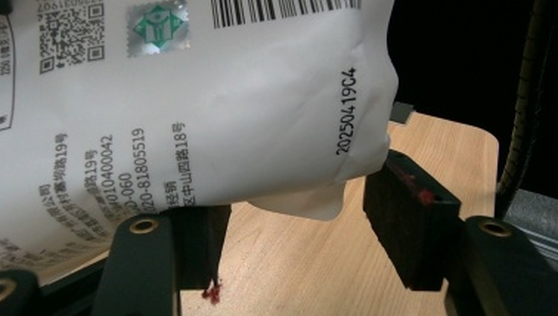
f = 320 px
[request] Camera-wise, pixel column 279, row 16 or pixel column 530, row 192, which is closer?
1: pixel column 530, row 192
2: pixel column 279, row 16
[reply] 2
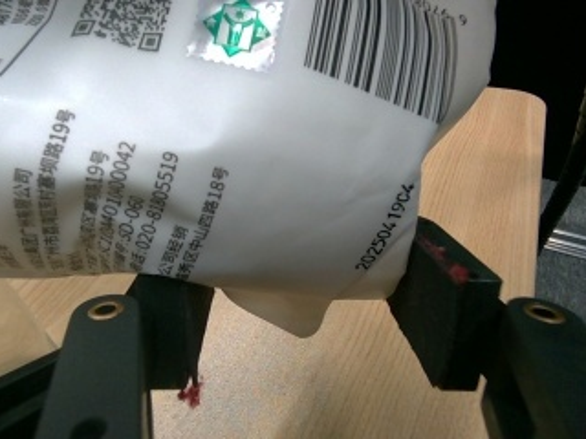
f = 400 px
[request] Camera-wise, pixel column 275, row 249 or pixel column 279, row 368, which is closer?
1: pixel column 275, row 249
2: pixel column 279, row 368
[reply] 1
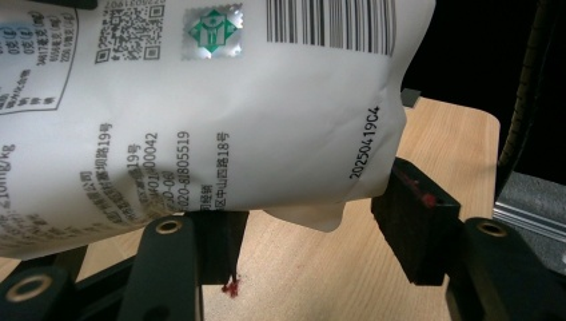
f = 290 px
[request] Camera-wise, pixel column 54, row 178 or pixel column 346, row 294, which is closer?
1: pixel column 54, row 178
2: pixel column 346, row 294
[reply] 1
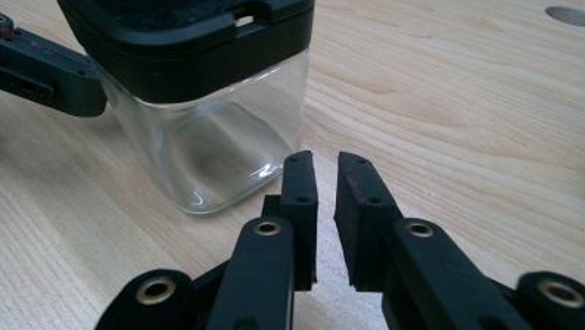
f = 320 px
[request] Camera-wise, pixel column 572, row 123 or pixel column 295, row 173, which is closer?
1: pixel column 295, row 173
2: pixel column 572, row 123
[reply] 1
